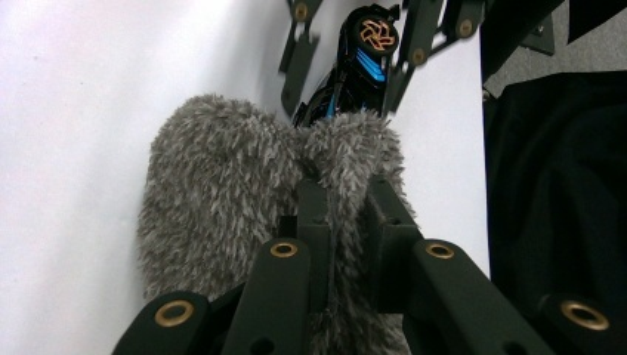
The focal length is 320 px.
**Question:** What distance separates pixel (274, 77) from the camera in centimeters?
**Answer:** 20.3

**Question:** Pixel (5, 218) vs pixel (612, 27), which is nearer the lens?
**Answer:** pixel (5, 218)

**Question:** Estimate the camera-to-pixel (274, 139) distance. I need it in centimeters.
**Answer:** 9.9

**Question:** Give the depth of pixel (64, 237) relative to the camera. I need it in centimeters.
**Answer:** 15.5

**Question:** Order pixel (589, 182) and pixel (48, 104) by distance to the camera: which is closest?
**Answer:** pixel (48, 104)

